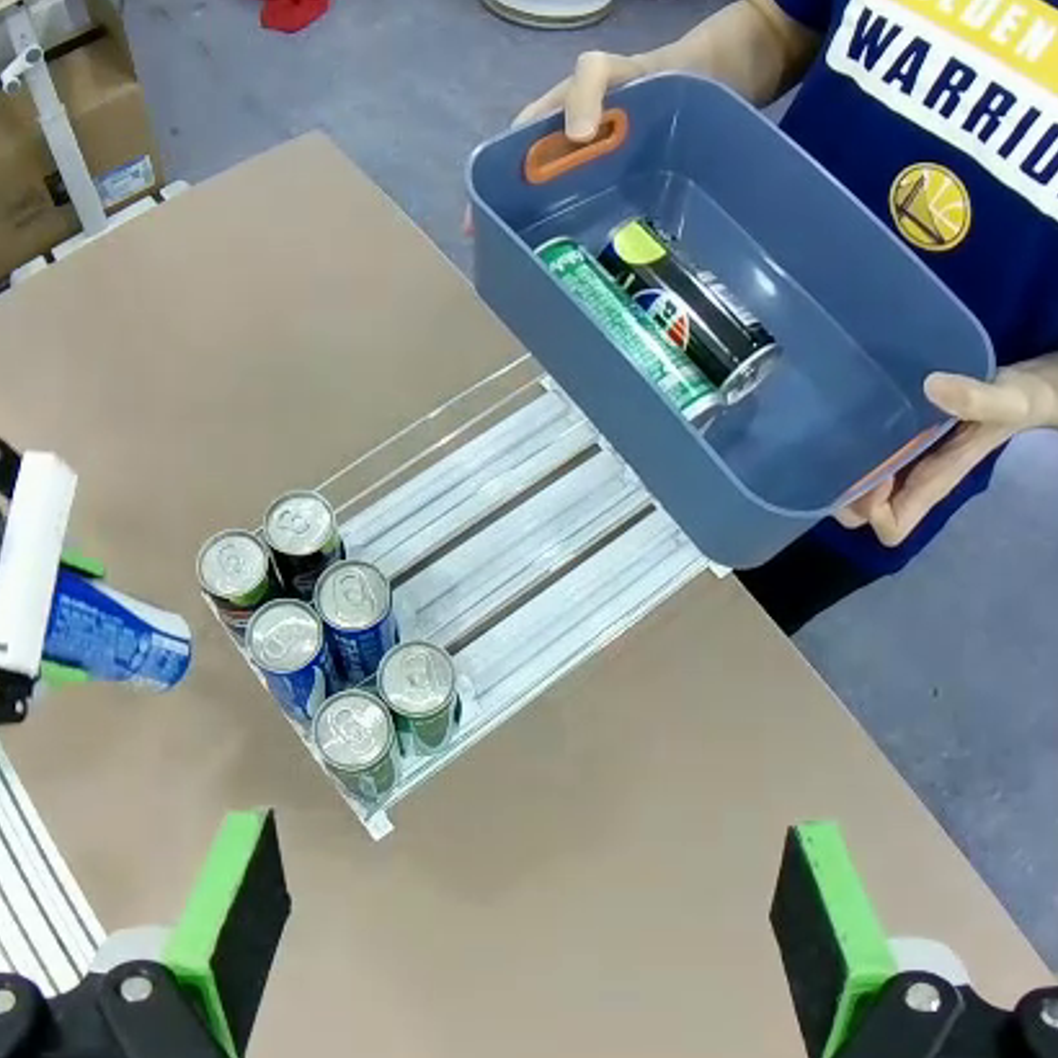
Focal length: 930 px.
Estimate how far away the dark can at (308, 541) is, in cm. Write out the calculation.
True span ≈ 4.5 cm
Opposite edges: (277, 556), (336, 529)
Apparent span = √((336 - 277)² + (556 - 529)²) = 65 px
Distance = focal length · true span / apparent span = 930 · 4.5 / 65 = 64.4 cm
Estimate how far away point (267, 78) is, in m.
2.196
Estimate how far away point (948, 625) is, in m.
1.799
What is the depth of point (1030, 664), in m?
1.776
